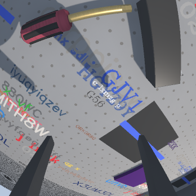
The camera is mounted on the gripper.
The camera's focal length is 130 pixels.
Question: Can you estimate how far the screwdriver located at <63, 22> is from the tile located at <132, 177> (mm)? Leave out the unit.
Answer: 327

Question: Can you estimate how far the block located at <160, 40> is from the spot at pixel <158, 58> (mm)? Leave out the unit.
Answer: 18

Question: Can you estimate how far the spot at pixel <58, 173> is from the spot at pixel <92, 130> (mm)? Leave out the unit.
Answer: 187

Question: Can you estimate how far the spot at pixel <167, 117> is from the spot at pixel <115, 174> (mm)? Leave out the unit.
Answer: 190

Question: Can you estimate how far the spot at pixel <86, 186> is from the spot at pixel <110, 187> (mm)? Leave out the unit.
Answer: 71

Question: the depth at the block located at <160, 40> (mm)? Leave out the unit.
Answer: 99

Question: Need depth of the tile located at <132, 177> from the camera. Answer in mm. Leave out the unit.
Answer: 260

